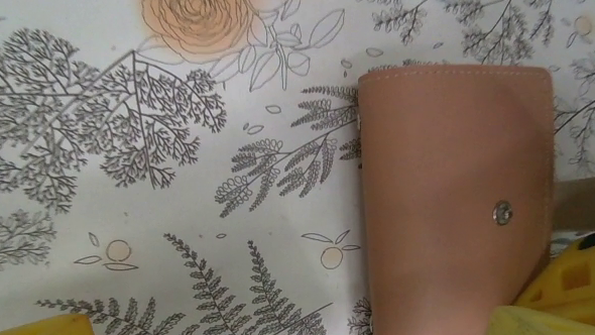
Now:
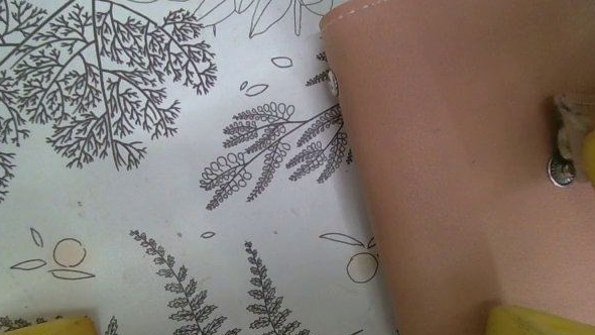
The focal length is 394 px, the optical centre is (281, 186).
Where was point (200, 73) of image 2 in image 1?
[214, 117]
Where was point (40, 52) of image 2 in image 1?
[95, 101]
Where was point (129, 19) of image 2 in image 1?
[161, 76]
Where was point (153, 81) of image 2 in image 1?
[180, 122]
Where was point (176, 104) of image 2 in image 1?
[197, 140]
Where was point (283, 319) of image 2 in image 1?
[276, 296]
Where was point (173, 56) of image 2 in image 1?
[194, 104]
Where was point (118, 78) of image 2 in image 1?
[153, 120]
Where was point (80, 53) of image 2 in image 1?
[124, 102]
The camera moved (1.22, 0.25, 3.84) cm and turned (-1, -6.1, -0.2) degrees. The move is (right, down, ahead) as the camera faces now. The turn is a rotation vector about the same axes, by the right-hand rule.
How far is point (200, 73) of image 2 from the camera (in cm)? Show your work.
Same point in image 1: (214, 117)
Lens distortion: small
With the camera's turn undone = (214, 117) rotated by (1, 6.1, 0.2) degrees = (257, 111)
Shift in x = 257 - 200 = 57 px
Pixels from centre = 257 - 281 = -24 px
Depth = (focal length * move right - pixels from centre * move ahead) / shift = (394 * 1.22 - (-24) * 3.84) / 57 = (480.68 - (-92.16)) / 57 = 572.84 / 57 = 10.0 cm
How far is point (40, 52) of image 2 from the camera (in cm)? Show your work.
Same point in image 1: (95, 101)
Lens distortion: small
With the camera's turn undone = (95, 101) rotated by (1, 6.1, 0.2) degrees = (144, 97)
Shift in x = 144 - 40 = 104 px
Pixels from centre = 144 - 281 = -137 px
Depth = (focal length * move right - pixels from centre * move ahead) / shift = (394 * 1.22 - (-137) * 3.84) / 104 = (480.68 - (-526.08)) / 104 = 1006.76 / 104 = 9.7 cm
